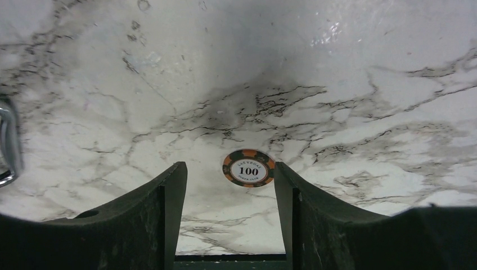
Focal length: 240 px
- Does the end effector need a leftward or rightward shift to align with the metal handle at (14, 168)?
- Left.
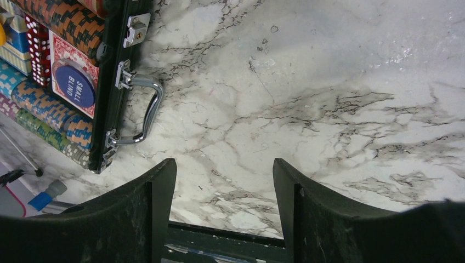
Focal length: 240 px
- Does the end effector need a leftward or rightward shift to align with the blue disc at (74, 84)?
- Left.
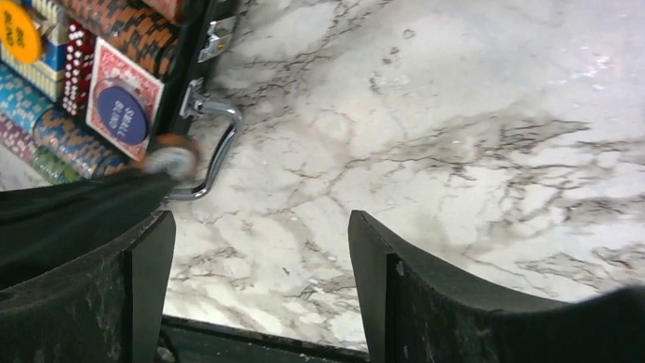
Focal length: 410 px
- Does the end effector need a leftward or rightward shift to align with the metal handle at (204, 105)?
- Left.
